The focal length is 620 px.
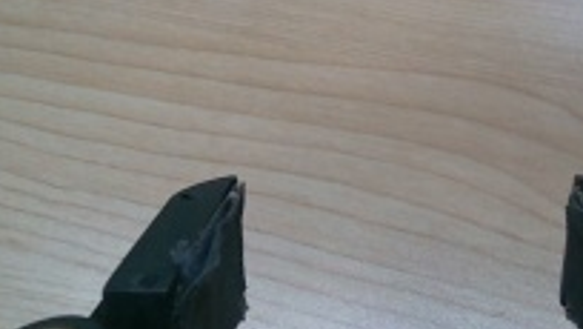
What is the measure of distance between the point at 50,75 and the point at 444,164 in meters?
0.13

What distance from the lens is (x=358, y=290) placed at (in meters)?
0.14

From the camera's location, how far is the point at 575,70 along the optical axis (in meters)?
0.16

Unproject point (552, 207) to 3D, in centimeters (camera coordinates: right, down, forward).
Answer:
(6.2, 1.0, 14.2)

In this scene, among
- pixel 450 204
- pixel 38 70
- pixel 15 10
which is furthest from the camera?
pixel 15 10

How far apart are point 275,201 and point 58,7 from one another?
0.12m

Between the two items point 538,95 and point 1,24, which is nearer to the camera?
point 538,95

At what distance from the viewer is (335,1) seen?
200 mm

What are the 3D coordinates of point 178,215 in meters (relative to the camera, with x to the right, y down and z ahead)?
(-0.015, 0.007, 0.085)

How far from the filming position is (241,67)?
0.626 feet

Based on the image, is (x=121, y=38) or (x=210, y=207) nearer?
(x=210, y=207)

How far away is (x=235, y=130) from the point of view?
176 millimetres

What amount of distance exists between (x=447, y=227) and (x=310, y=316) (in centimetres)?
3.8

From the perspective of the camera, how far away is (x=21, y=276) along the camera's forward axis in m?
0.16

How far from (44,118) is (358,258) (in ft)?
0.35

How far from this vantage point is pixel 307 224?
0.15 m

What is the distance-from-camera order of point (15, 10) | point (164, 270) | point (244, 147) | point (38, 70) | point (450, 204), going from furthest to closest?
point (15, 10), point (38, 70), point (244, 147), point (450, 204), point (164, 270)

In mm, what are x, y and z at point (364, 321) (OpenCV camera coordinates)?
(16, 35, 135)

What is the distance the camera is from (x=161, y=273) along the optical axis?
7.1 centimetres

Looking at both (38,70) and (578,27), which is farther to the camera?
(38,70)

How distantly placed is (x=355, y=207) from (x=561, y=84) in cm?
6.6

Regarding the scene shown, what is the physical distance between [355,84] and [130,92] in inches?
2.71

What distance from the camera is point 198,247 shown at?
7.8cm
